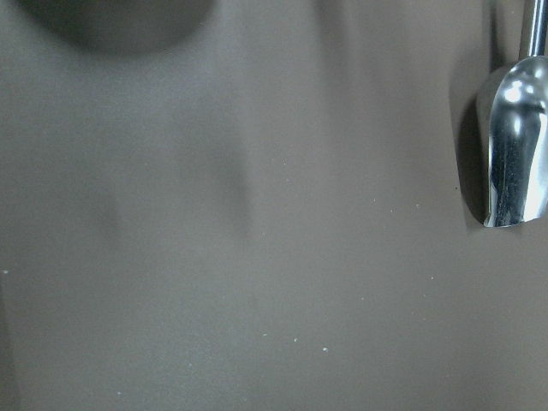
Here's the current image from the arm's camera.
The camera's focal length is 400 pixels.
- Using depth, how far is the spot at pixel (217,248) from the spot at pixel (277,244)? Report lengths in cm. A rough figure will do.
- 4 cm.
- For this image, determine the depth of the spot at pixel (39,307). Report lengths in cm. A rough figure will do.
- 24 cm.
- Find the distance between the spot at pixel (285,341) and the spot at pixel (39,307). Report lengths in cm. A rough figure will do.
- 16 cm.
- Is the separation between the spot at pixel (285,341) and the camera under 20 cm? (Y/N)
- N.
- depth of the spot at pixel (302,261)
Report lengths in cm. A rough figure will do.
- 30 cm.
